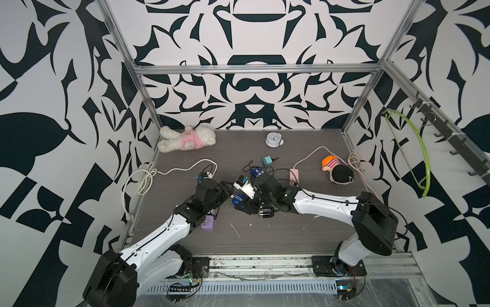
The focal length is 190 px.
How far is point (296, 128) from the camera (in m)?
1.259
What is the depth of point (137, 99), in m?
1.000
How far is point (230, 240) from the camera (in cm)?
82.6
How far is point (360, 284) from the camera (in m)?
0.717
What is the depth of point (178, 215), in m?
0.578
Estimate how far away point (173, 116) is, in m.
1.172
